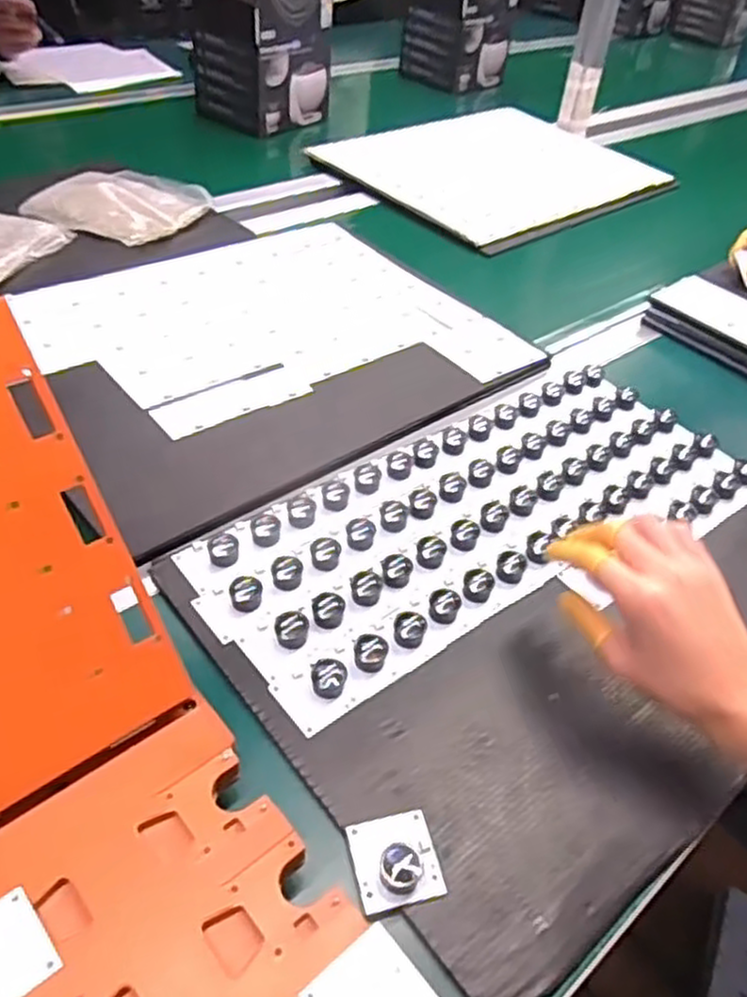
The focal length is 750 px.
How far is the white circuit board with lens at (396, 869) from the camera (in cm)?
40.8
